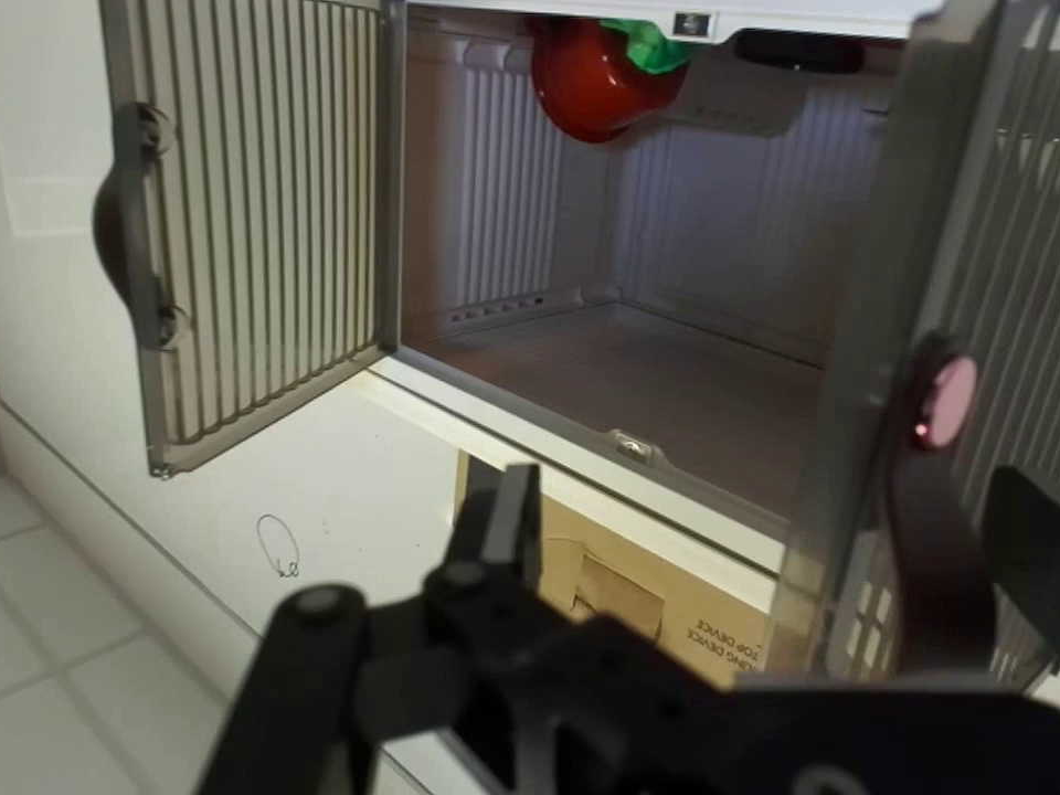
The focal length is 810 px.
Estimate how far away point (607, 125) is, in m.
0.56
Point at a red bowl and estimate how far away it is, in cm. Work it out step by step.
Position in the image: (597, 92)
Edge pixels: (533, 51), (650, 112)
Size in the image = √((650 - 533)² + (112 - 51)²) = 132 px
Actual size ≈ 8.9 cm
Depth = focal length · actual size / size in the image = 810 · 8.9 / 132 = 54.6 cm
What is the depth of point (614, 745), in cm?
8.3
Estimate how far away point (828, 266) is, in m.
0.61
